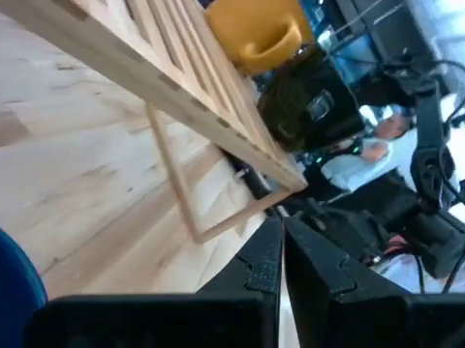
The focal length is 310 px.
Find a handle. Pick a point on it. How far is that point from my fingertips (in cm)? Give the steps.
Where the fingertips would meet: pixel (281, 232), depth ~ 11.0 cm
Handle: pixel (260, 61), depth ~ 35.1 cm
Forward = object depth - fingertip depth = 35.1 - 11.0 = 24.1 cm
Right of the fingertips ~ -0.2 cm
Down from the fingertips ~ -15.0 cm
Total distance = sqrt(forward**2 + right**2 + down**2) = sqrt(24.1**2 + (-0.2)**2 + (-15.0)**2) = 28.4 cm
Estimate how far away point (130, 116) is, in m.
0.448
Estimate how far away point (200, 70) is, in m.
0.212
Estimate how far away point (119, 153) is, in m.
0.384
